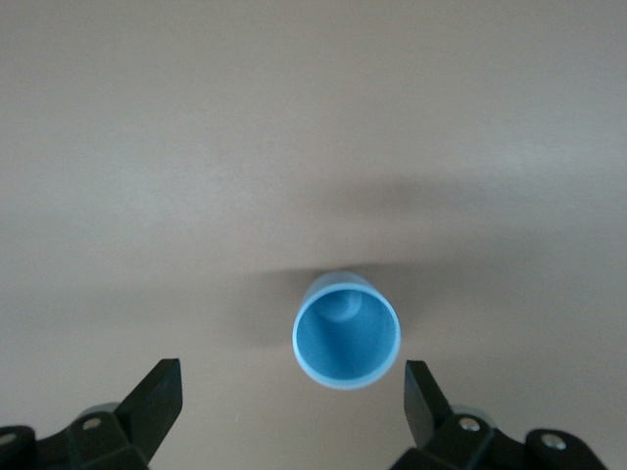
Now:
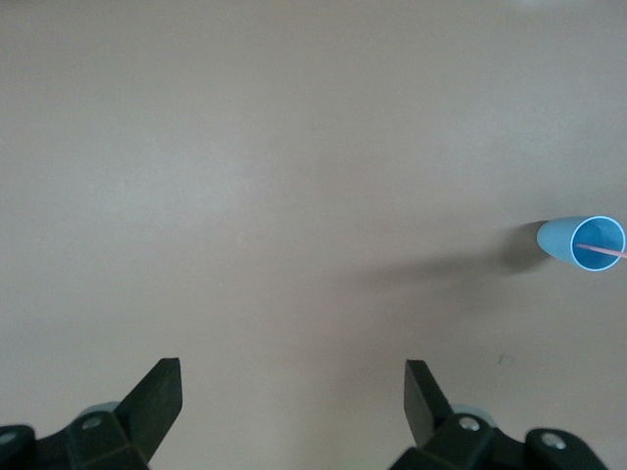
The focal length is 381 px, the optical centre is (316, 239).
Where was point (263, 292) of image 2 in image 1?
[308, 438]
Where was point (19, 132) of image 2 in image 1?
out of view
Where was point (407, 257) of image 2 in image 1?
[547, 399]
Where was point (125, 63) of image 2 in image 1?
[106, 40]
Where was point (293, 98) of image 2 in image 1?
[392, 127]
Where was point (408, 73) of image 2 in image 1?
[590, 102]
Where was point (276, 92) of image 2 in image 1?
[365, 114]
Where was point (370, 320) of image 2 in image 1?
out of view
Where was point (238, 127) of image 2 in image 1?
[293, 169]
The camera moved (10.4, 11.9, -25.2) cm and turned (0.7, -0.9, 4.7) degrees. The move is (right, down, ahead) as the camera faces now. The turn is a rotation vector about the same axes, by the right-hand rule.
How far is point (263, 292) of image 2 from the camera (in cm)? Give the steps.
Match in image 1: (308, 438)
Lens distortion: small
With the camera's turn undone = (308, 438) rotated by (-0.7, 0.9, -4.7) degrees = (331, 444)
Shift in y = 444 - 292 = 152 px
Pixels from centre = 444 - 239 = 205 px
Depth = (focal length * move down - pixels from centre * move ahead) / shift = (381 * 11.9 - 205 * (-25.2)) / 152 = (4533.9 - (-5166)) / 152 = 9699.9 / 152 = 63.8 cm
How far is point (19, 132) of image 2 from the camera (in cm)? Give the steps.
Match in image 1: out of view, so can't triangulate
Depth by eye ~ 60.6 cm
